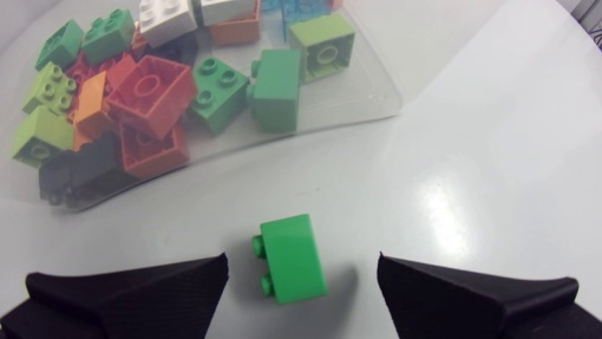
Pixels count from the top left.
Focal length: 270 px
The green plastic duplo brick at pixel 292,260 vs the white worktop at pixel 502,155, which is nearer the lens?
It's the green plastic duplo brick.
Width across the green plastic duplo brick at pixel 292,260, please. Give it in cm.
roughly 1.9 cm
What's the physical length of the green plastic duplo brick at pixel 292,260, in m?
Roughly 0.031 m at its longest.
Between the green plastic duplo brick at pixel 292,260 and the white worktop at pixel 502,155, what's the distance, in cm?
It's about 15.5 cm.
